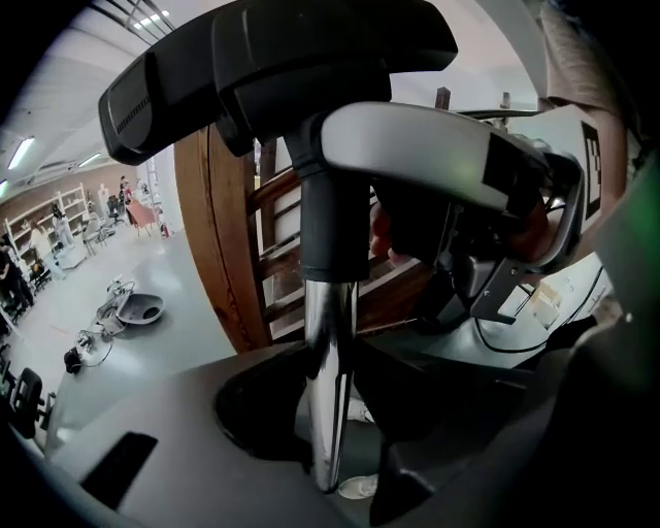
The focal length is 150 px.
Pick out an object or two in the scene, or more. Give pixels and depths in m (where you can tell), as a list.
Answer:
- chrome wand [330,340]: 0.082 m
- black nozzle [277,62]

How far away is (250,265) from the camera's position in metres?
0.385

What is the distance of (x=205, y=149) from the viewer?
20.9 cm

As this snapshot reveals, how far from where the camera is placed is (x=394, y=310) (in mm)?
1012

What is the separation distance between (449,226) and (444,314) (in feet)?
4.346

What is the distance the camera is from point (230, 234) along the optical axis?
1.064 ft

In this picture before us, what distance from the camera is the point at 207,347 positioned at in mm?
846

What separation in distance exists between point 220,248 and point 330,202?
375mm

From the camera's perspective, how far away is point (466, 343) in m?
1.171

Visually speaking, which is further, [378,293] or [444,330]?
[444,330]

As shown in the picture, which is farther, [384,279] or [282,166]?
[282,166]

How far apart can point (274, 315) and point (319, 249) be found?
0.599 metres

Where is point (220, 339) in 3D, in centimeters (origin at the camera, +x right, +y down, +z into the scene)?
(-77.2, 51.8, 91.4)

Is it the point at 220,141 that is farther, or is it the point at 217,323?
the point at 217,323

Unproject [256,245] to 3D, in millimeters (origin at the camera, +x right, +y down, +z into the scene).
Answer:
(-225, -65, 453)

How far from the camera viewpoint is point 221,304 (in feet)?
1.380

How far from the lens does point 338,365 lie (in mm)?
84

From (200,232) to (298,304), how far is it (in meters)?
0.414
